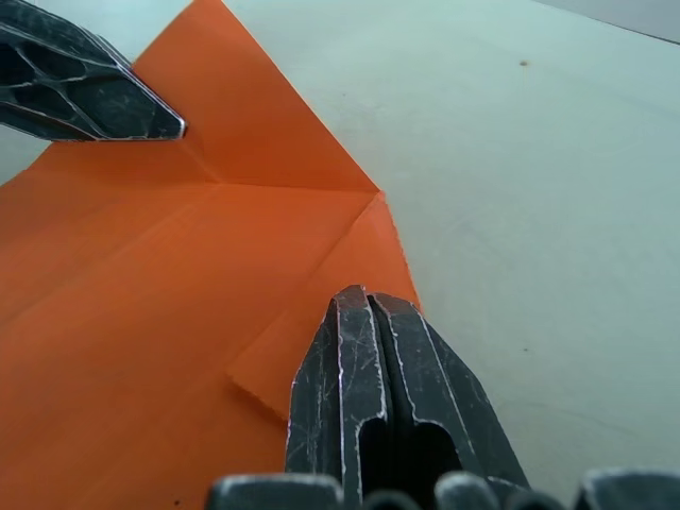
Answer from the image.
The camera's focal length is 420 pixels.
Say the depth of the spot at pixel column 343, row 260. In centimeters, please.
11.5 centimeters
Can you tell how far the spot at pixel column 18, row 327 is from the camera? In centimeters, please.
11.7 centimeters
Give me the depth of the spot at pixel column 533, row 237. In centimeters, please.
12.5 centimeters
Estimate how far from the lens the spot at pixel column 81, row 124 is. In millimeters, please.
119 millimeters
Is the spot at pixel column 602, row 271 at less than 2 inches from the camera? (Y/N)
N
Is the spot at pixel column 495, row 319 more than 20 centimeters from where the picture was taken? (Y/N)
N
